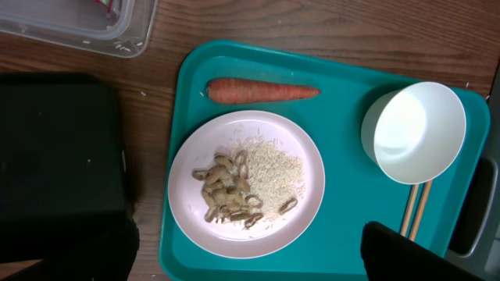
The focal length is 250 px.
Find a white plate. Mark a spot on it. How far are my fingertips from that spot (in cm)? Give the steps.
Where the fingertips would meet: pixel (248, 231), depth ≈ 9.5 cm
White plate: pixel (231, 242), depth ≈ 32.4 cm
Forward = object depth - fingertip depth = 32.4 - 9.5 = 22.9 cm
Right of the fingertips ≈ -2.4 cm
Down from the fingertips ≈ 9.6 cm
Straight-line distance = √(forward² + right² + down²) = √(22.9² + (-2.4)² + 9.6²) = 24.9 cm
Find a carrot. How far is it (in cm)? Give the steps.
Location: (233, 90)
Edge pixels: (207, 90), (319, 90)
Size in the image = 319 - 207 = 112 px
True size ≈ 12.7 cm
Distance from the camera = focal length × true size / size in the image = 250 × 12.7 / 112 = 28.3 cm
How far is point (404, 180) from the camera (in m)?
0.30
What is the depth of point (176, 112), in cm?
27.6
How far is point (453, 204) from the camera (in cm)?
36.5
